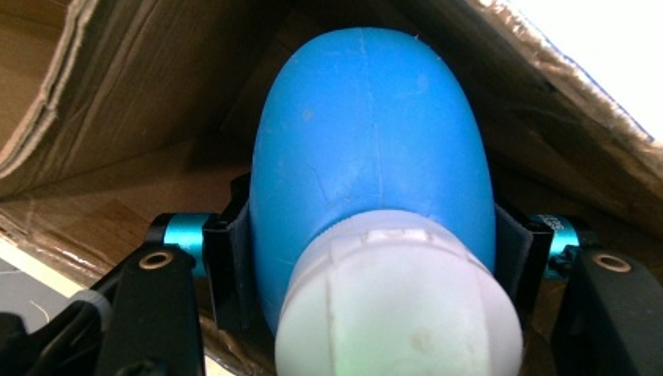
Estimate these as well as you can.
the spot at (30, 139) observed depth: 2.9 inches
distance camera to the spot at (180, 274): 2.7 inches
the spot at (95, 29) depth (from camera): 2.7 inches
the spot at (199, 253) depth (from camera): 3.2 inches
